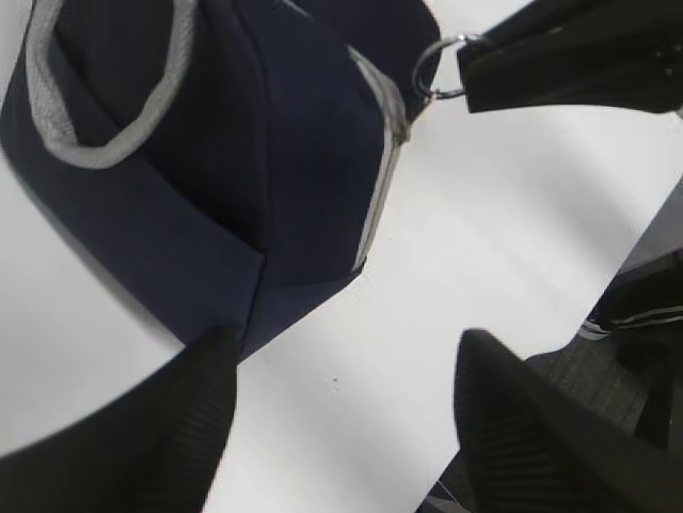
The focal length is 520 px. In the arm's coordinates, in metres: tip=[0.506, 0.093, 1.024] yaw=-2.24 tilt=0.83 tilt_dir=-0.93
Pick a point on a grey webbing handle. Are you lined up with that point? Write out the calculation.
Grey webbing handle: pixel (50, 118)
Spot straight below the gripper: (239, 443)
Error right in the image: about -0.122 m
Error up in the image: about 0.151 m
Image right, in the arm's axes = (cos(yaw), sin(yaw)) = (cos(-2.24), sin(-2.24)) = (-0.620, -0.784)
Image up, in the arm's axes = (-sin(yaw), cos(yaw)) = (0.784, -0.620)
Move = error right * image right + error up * image up = -0.122 * (-0.620, -0.784) + 0.151 * (0.784, -0.620) = (0.194, 0.002) m
New position = tip + move = (0.506, 0.093) + (0.194, 0.002) = (0.700, 0.095) m
Length of the move = sqrt(0.194^2 + 0.002^2) = 0.194 m
Lined up (within 0.02 m)? 0.194 >= 0.02, so no
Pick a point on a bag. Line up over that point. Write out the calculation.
Bag: pixel (226, 191)
Spot straight below the gripper: (239, 443)
Error right in the image: about -0.030 m
Error up in the image: about 0.095 m
Image right, in the arm's axes = (cos(yaw), sin(yaw)) = (cos(-2.24), sin(-2.24)) = (-0.620, -0.784)
Image up, in the arm's axes = (-sin(yaw), cos(yaw)) = (0.784, -0.620)
Move = error right * image right + error up * image up = -0.030 * (-0.620, -0.784) + 0.095 * (0.784, -0.620) = (0.093, -0.035) m
New position = tip + move = (0.506, 0.093) + (0.093, -0.035) = (0.599, 0.058) m
Length of the move = sqrt(0.093^2 + (-0.035)^2) = 0.099 m
Lined up already (within 0.02 m)? 0.099 >= 0.02, so no
